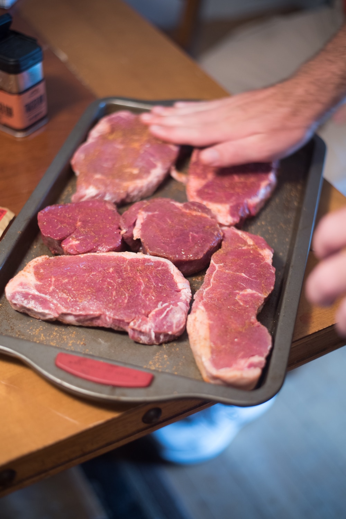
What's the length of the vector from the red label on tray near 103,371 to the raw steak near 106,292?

10.5 cm

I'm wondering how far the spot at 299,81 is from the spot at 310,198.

19.5 cm

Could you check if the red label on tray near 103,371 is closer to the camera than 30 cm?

no

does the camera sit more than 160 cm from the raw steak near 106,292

no

